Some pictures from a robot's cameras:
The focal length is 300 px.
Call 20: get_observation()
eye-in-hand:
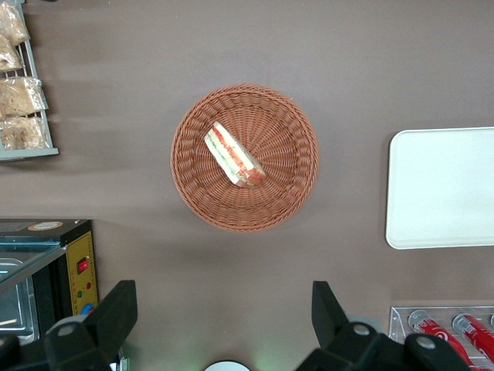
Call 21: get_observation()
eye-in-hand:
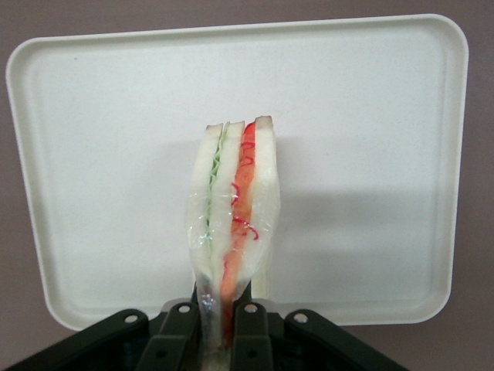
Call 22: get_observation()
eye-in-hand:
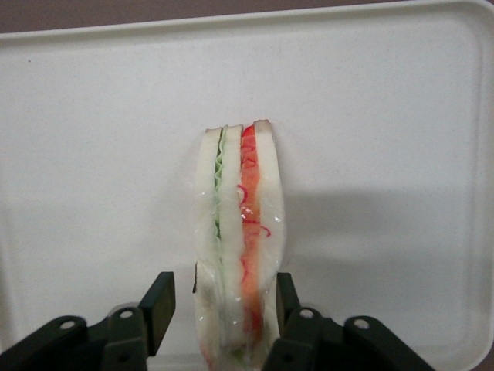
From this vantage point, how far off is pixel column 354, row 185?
Around 216 mm
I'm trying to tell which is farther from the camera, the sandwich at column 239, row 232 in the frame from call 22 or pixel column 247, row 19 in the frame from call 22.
Pixel column 247, row 19 in the frame from call 22
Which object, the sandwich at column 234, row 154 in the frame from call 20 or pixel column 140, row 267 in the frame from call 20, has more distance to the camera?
Pixel column 140, row 267 in the frame from call 20
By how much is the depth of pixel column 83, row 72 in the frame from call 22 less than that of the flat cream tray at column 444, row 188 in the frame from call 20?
448 mm
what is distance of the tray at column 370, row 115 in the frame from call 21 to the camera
Around 256 mm
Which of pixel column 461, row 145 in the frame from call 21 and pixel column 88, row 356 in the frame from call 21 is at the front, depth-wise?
Pixel column 88, row 356 in the frame from call 21
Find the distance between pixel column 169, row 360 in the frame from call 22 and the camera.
Around 242 mm
